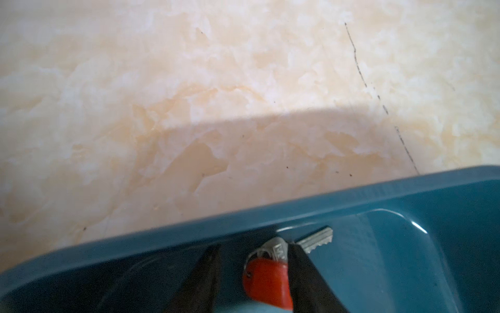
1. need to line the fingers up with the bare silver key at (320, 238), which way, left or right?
Right, no doubt.
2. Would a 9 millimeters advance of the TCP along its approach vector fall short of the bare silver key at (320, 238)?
Yes
